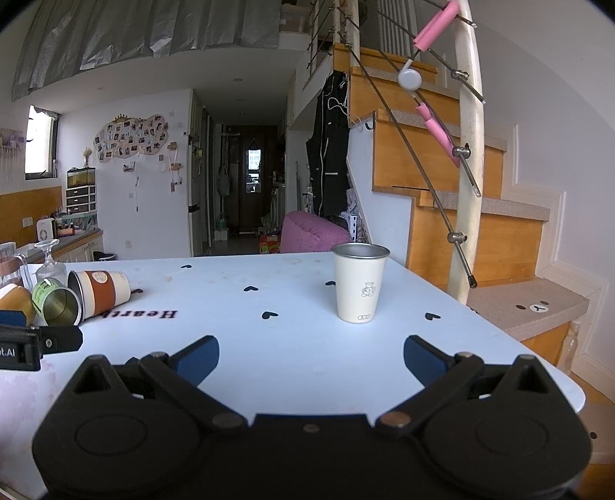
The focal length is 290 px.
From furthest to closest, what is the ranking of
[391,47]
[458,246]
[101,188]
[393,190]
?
[101,188] → [391,47] → [393,190] → [458,246]

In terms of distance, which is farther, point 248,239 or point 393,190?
point 248,239

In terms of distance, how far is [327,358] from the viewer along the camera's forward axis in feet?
1.08

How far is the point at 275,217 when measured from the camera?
3.91m

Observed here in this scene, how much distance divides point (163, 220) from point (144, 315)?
267.4 centimetres

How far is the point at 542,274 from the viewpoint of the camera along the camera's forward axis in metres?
0.77

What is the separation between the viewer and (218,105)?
3.09 meters

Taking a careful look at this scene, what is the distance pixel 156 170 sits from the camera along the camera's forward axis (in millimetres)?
2509

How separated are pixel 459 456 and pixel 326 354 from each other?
0.994ft

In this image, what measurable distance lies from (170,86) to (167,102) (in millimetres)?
218

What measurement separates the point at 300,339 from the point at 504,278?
2.379ft

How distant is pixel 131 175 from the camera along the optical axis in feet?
8.03

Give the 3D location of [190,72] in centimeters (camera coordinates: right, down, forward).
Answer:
(-107.3, -169.3, 189.4)

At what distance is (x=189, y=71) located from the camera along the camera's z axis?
188.1 cm

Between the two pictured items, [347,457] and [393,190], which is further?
[393,190]

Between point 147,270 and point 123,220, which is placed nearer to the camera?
point 147,270

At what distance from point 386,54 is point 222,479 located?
1555 mm

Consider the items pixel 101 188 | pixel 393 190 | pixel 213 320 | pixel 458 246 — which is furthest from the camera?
pixel 101 188

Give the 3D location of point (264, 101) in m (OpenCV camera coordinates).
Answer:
(-0.604, -2.015, 3.038)

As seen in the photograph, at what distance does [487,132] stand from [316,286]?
103.4 centimetres

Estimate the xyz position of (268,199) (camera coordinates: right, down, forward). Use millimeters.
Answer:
(-745, -1095, 4501)

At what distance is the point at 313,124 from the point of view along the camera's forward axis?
221.9cm

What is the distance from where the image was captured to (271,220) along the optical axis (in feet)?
13.74
